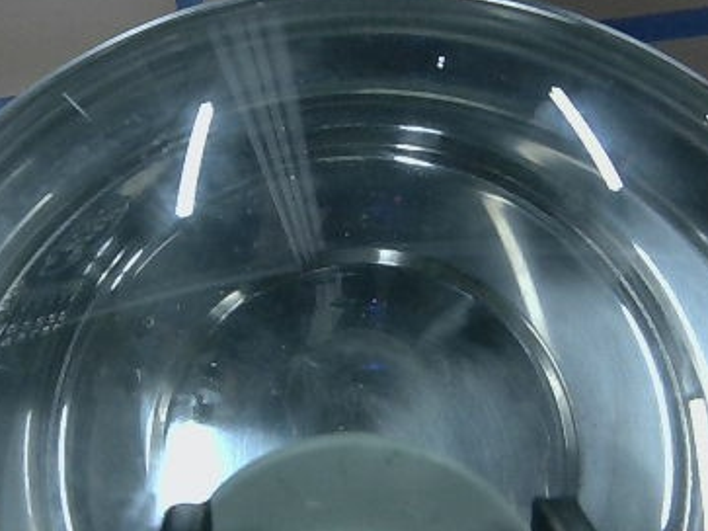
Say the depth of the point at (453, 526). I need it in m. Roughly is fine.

0.16

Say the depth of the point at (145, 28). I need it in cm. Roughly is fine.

20

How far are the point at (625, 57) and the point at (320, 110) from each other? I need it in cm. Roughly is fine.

7

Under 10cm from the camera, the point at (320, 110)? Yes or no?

no

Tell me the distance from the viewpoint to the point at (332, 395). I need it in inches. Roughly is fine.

11

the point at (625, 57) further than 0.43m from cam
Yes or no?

no

